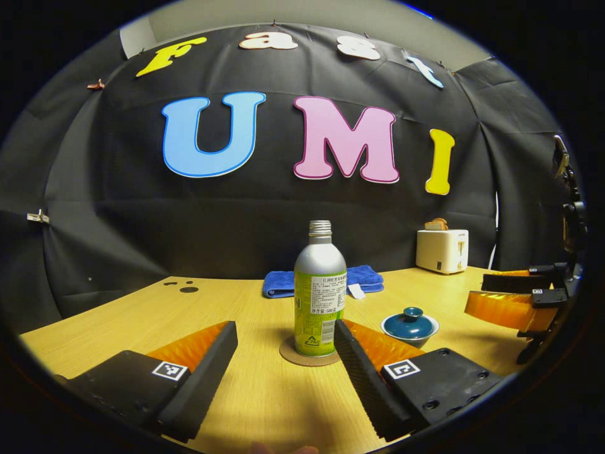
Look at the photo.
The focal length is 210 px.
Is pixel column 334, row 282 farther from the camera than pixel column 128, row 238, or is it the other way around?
pixel column 128, row 238
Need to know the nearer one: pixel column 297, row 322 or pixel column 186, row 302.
pixel column 297, row 322
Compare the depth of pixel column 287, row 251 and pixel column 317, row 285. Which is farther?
pixel column 287, row 251
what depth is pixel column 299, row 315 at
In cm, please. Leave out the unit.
21.1
